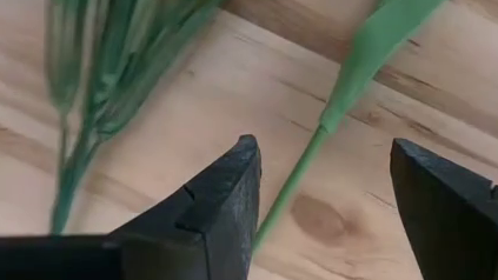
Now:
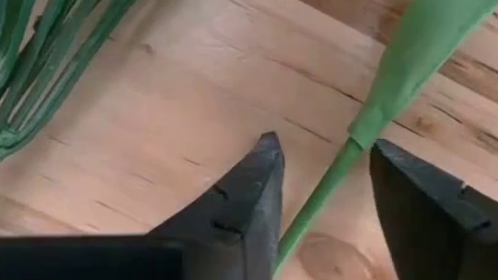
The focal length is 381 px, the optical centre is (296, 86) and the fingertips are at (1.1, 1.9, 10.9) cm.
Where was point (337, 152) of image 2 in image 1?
[312, 136]
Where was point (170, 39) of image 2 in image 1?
[204, 65]
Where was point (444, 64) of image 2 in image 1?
[378, 75]
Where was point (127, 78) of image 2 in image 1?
[178, 91]
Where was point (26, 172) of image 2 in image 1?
[112, 156]
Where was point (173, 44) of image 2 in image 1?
[207, 68]
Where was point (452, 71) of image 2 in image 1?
[391, 82]
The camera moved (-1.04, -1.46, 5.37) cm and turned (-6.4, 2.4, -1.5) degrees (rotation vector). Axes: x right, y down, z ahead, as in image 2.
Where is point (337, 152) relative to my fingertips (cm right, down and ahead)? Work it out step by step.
In image 1: (312, 136)
Lens distortion: small
With the camera's turn undone = (312, 136) rotated by (6.4, -2.4, 1.5) degrees = (295, 93)
Parallax in y = 93 - 152 = -59 px
Pixels from centre = 93 - 86 = 7 px
Depth = (focal length · move down - pixels from centre · move ahead) / parallax = (381 · (-1.46) - 7 · 5.37) / (-59) = (-556.26 - 37.59) / (-59) = -593.85 / (-59) = 10.1 cm
Right of the camera = (x - centre x) · depth / focal length = (337 - 296) · 10.1 / 381 = 1.1 cm
Down from the camera = (y - centre y) · depth / focal length = (152 - 86) · 10.1 / 381 = 1.7 cm
From the fingertips = (right, down, depth) - fingertips = (1.1, 1.7, 10.1) - (1.1, 1.9, 10.9) = (0.0, -0.2, -0.8) cm
Between the fingers? yes
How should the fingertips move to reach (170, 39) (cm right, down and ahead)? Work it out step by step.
In image 1: (204, 65)
Lens distortion: small
With the camera's turn undone = (204, 65) rotated by (6.4, -2.4, 1.5) degrees = (187, 19)
Parallax in y = 19 - 39 = -20 px
Pixels from centre = 19 - 86 = -67 px
Depth = (focal length · move down - pixels from centre · move ahead) / parallax = (381 · (-1.46) - (-67) · 5.37) / (-20) = (-556.26 - (-359.79)) / (-20) = -196.47 / (-20) = 9.8 cm
Right of the camera = (x - centre x) · depth / focal length = (170 - 296) · 9.8 / 381 = -3.2 cm
Down from the camera = (y - centre y) · depth / focal length = (39 - 86) · 9.8 / 381 = -1.2 cm
From the fingertips = (right, down, depth) - fingertips = (-3.2, -1.2, 9.8) - (1.1, 1.9, 10.9) = (-4.3, -3.1, -1.1) cm
Between the fingers? no
